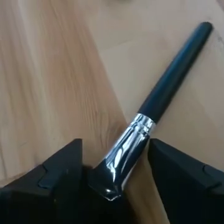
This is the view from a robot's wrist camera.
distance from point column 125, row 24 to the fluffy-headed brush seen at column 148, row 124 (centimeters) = 6
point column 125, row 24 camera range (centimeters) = 12
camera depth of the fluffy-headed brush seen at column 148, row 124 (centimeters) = 10
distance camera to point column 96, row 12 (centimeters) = 12
